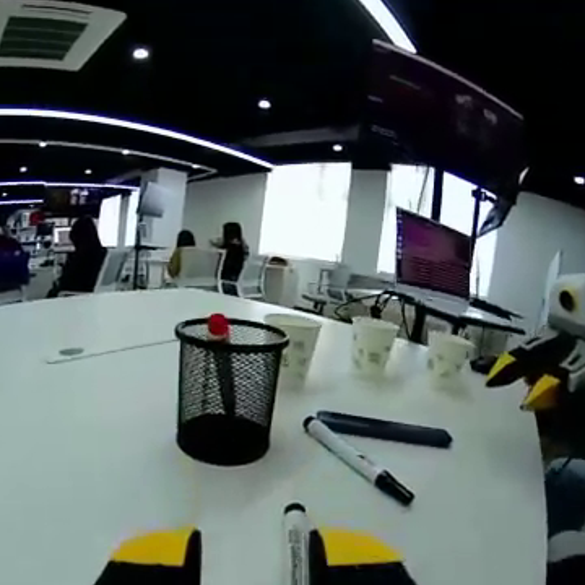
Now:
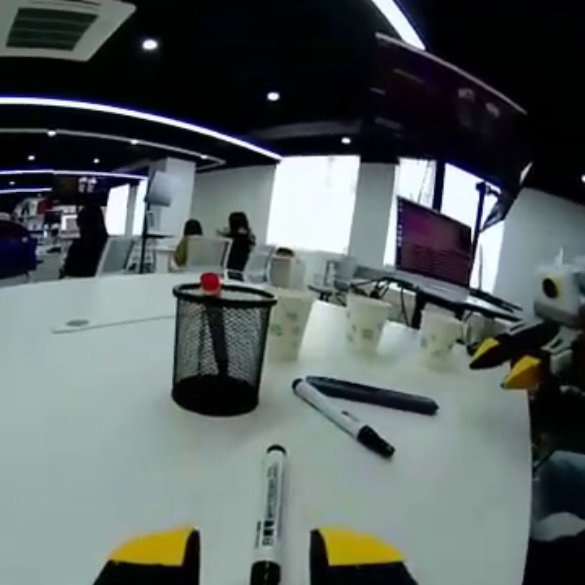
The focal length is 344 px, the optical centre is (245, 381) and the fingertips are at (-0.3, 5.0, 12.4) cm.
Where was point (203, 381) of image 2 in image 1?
[210, 422]
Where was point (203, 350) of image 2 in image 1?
[211, 397]
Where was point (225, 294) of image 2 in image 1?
[233, 337]
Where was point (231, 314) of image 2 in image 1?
[241, 360]
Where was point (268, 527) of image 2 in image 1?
out of view
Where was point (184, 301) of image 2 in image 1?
[189, 345]
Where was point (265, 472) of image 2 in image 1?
[286, 536]
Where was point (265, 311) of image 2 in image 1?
[276, 354]
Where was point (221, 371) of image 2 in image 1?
[228, 412]
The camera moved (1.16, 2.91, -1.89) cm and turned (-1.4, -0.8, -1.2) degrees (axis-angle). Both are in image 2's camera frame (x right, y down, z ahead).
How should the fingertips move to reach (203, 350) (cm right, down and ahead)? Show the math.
Match in image 1: (211, 397)
Lens distortion: small
Corrected for the turn = (211, 397) rotated by (1.4, 0.8, 1.2) degrees = (216, 388)
Shift in y = 388 - 350 = 38 px
Pixels from centre = 388 - 381 = 7 px
Depth = (focal length × move down - pixels from centre × move ahead) / shift = (344 × 2.91 - 7 × (-1.89)) / 38 = (1001.04 - (-13.23)) / 38 = 1014.27 / 38 = 26.7 cm
Right of the camera = (x - centre x) × depth / focal length = (203 - 245) × 26.7 / 344 = -3.3 cm
Down from the camera = (y - centre y) × depth / focal length = (350 - 381) × 26.7 / 344 = -2.4 cm
Offset = (right, down, depth) - fingertips = (-3.3, -2.4, 26.7) - (-0.3, 5.0, 12.4) = (-3.0, -7.4, 14.3) cm
Between the fingers? no
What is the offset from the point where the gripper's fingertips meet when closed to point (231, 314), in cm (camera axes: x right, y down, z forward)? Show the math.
Match in image 1: (241, 360)
Lens distortion: small
Corrected for the turn = (241, 360) rotated by (1.4, 0.8, 1.2) degrees = (246, 352)
Shift in y = 352 - 314 = 38 px
Pixels from centre = 352 - 381 = -29 px
Depth = (focal length × move down - pixels from centre × move ahead) / shift = (344 × 2.91 - (-29) × (-1.89)) / 38 = (1001.04 - 54.81) / 38 = 946.23 / 38 = 24.9 cm
Right of the camera = (x - centre x) × depth / focal length = (231 - 245) × 24.9 / 344 = -1.0 cm
Down from the camera = (y - centre y) × depth / focal length = (314 - 381) × 24.9 / 344 = -4.8 cm
Offset = (right, down, depth) - fingertips = (-1.0, -4.8, 24.9) - (-0.3, 5.0, 12.4) = (-0.7, -9.8, 12.5) cm
Between the fingers? no
